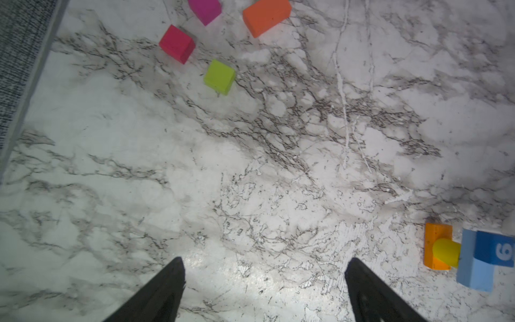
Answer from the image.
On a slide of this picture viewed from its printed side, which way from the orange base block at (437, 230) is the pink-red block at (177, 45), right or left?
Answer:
left
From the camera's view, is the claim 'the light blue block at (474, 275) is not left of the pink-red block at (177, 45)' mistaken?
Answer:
no
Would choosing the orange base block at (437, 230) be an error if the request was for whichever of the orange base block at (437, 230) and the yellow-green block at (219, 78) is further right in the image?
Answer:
no
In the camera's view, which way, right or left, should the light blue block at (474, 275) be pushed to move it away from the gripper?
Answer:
right
